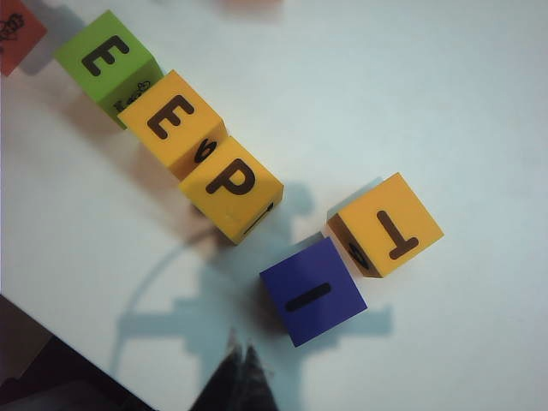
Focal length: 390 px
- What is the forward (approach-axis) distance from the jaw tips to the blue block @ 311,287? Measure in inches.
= 4.7
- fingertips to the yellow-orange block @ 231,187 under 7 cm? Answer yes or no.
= no
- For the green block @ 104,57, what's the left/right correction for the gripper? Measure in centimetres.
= left by 11.5
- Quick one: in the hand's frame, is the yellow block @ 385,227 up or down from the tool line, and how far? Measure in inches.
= down by 2.5
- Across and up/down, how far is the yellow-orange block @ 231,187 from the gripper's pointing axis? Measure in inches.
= left by 1.0 and down by 1.6
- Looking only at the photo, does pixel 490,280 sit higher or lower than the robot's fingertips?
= higher
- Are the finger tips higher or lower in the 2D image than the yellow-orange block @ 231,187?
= lower
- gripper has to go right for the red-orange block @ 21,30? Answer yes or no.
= no
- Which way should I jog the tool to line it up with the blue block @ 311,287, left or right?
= right
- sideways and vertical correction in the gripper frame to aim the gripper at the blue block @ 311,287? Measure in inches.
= right by 1.0 and down by 3.5
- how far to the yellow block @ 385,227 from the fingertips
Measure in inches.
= 6.9
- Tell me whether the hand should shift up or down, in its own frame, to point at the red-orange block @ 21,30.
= up
